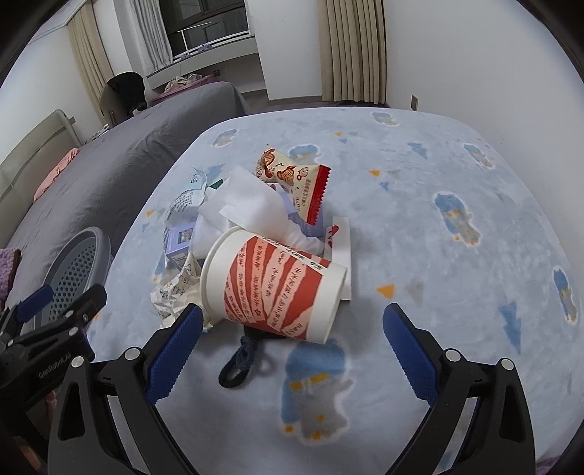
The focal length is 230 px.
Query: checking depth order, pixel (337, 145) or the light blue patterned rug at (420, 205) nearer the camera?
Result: From the camera's viewpoint, the closer of pixel (337, 145) and the light blue patterned rug at (420, 205) is the light blue patterned rug at (420, 205).
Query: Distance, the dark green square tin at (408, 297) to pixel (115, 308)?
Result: I can't answer that: there isn't a dark green square tin in the photo.
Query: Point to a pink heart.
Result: I can't find the pink heart in this picture.
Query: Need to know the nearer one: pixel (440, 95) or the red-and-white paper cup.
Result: Pixel (440, 95) and the red-and-white paper cup differ in depth, and the closer of them is the red-and-white paper cup.
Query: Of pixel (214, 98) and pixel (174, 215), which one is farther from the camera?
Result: Comparing pixel (174, 215) with pixel (214, 98), the object at greater depth is pixel (214, 98).
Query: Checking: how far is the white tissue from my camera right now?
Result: The white tissue appears at a camera distance of 15.9 cm.
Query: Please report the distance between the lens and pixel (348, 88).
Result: Seen from the camera, pixel (348, 88) lies at a depth of 146.0 cm.
